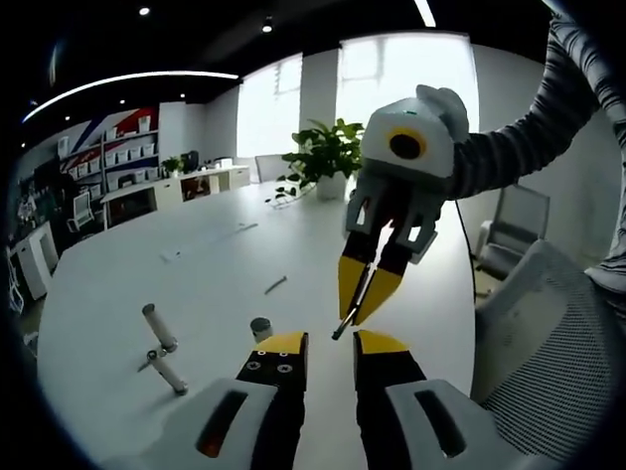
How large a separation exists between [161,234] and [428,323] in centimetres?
72.2

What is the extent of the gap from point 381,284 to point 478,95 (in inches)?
107.06

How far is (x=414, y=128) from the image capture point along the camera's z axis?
11.5 cm

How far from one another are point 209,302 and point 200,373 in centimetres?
13.0

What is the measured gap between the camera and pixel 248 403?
4.7cm

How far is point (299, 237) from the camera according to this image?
0.52 metres

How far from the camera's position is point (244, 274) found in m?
0.37

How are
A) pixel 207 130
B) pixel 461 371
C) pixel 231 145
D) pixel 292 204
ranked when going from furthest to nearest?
1. pixel 207 130
2. pixel 231 145
3. pixel 292 204
4. pixel 461 371

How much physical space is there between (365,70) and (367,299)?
3.06 metres

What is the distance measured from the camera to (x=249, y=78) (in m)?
3.38

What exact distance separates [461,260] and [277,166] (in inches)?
65.08

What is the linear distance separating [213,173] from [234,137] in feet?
5.41

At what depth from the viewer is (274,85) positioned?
309.3 centimetres

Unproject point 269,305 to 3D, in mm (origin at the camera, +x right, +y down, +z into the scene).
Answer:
(-64, 103, 292)

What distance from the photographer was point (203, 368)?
18.0cm

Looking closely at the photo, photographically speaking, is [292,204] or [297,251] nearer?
[297,251]

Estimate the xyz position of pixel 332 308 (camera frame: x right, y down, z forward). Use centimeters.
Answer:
(2.7, 10.6, 28.9)

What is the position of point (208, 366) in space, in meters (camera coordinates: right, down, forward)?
(-0.123, 0.148, 0.185)

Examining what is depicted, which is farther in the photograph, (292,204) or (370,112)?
(370,112)

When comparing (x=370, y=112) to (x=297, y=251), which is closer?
(x=297, y=251)

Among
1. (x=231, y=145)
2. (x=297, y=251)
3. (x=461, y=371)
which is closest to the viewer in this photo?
(x=461, y=371)

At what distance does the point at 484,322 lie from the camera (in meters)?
0.22

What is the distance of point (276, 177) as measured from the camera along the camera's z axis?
1.76 metres
